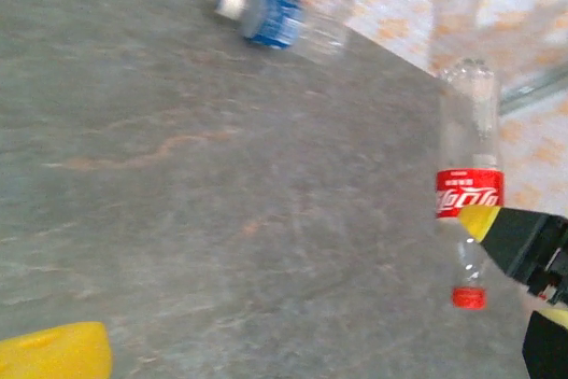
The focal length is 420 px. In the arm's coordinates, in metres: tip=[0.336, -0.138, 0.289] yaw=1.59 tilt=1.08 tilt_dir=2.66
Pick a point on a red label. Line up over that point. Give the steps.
Red label: pixel (462, 187)
Where the gripper would land: (47, 360)
Error right in the picture: about 0.270 m
Error up in the picture: about 0.144 m
Picture right, in the arm's axes = (cos(yaw), sin(yaw)) = (cos(1.59), sin(1.59)) = (-0.019, 1.000)
Picture up, in the arm's axes = (-sin(yaw), cos(yaw)) = (-1.000, -0.019)
Move = error right * picture right + error up * picture up = 0.270 * (-0.019, 1.000) + 0.144 * (-1.000, -0.019) = (-0.149, 0.267) m
New position = tip + move = (0.336, -0.138) + (-0.149, 0.267) = (0.187, 0.129) m
Length of the move = sqrt((-0.149)^2 + 0.267^2) = 0.306 m
Lined up before the move (within 0.02 m)? 0.306 >= 0.02, so no
